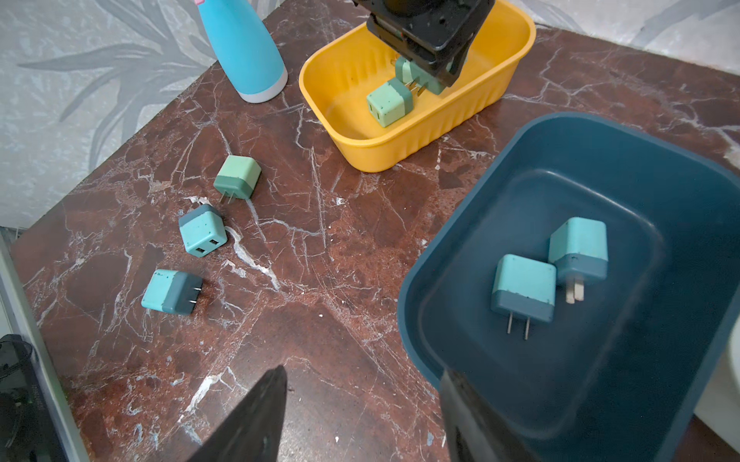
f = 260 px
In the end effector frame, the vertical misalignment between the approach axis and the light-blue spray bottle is six inches up.
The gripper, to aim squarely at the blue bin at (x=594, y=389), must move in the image down.
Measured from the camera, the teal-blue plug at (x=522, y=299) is eight inches away.
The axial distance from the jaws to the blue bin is three inches.
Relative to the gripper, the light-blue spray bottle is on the left.
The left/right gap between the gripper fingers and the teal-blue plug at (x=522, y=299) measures five inches to the right.
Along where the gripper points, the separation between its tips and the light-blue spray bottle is thirteen inches.
